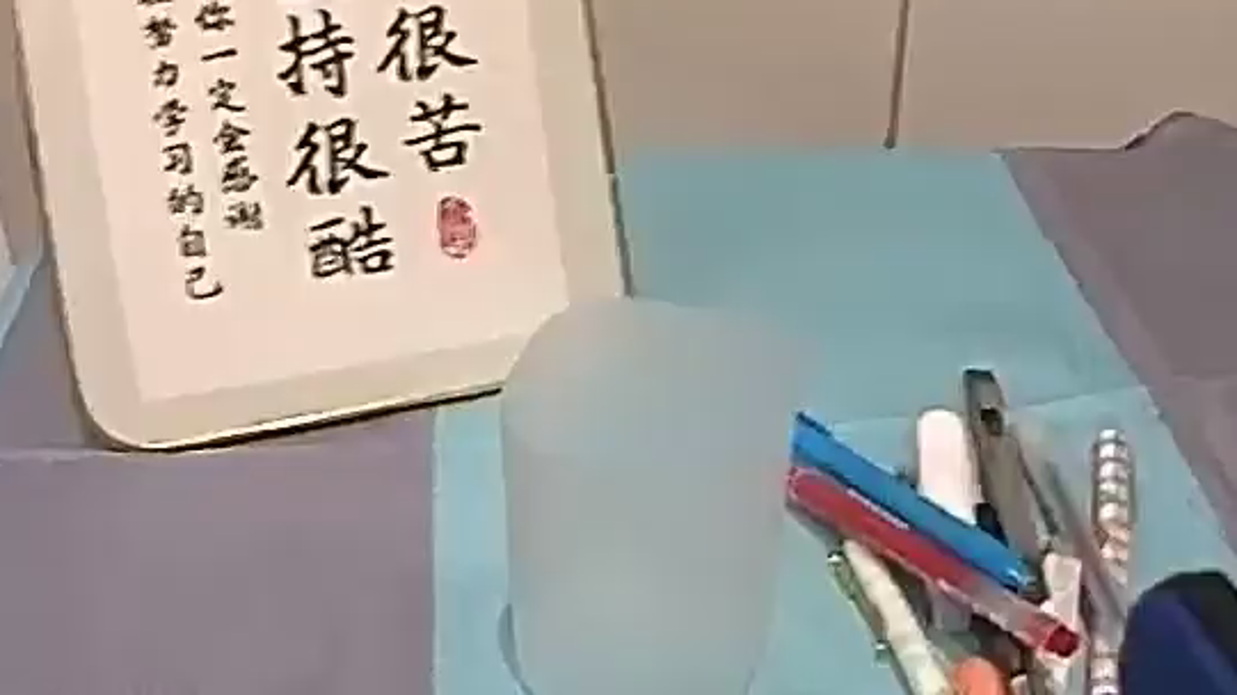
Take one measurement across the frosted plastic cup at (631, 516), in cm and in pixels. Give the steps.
Real span: about 6.8 cm
Edge pixels: (505, 502), (782, 534)
Apparent span = sqrt((782 - 505)^2 + (534 - 502)^2) = 279 px
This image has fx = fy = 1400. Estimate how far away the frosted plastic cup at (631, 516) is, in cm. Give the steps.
Distance = focal length * real span / apparent span = 1400 * 6.8 / 279 = 34.1 cm
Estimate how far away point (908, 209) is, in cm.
58.3
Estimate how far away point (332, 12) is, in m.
0.458
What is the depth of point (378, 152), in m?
0.464
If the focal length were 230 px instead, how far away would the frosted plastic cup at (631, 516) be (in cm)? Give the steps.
Distance = focal length * real span / apparent span = 230 * 6.8 / 279 = 5.6 cm
